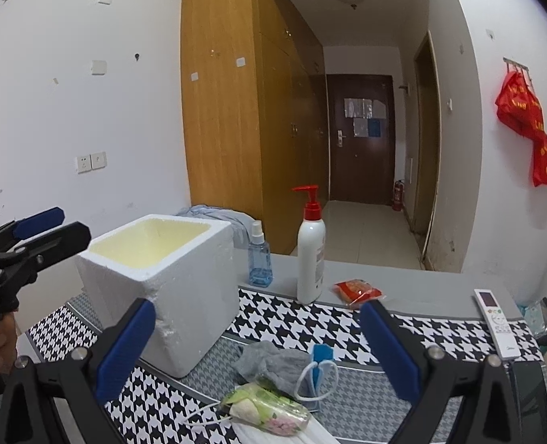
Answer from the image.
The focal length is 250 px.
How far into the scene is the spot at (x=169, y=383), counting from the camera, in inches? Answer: 9.6 in.
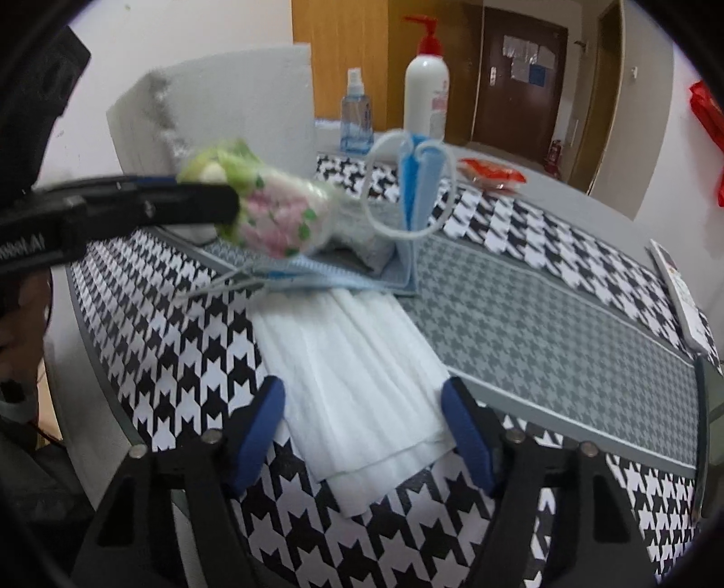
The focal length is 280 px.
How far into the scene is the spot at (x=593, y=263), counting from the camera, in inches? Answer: 7.6 in.
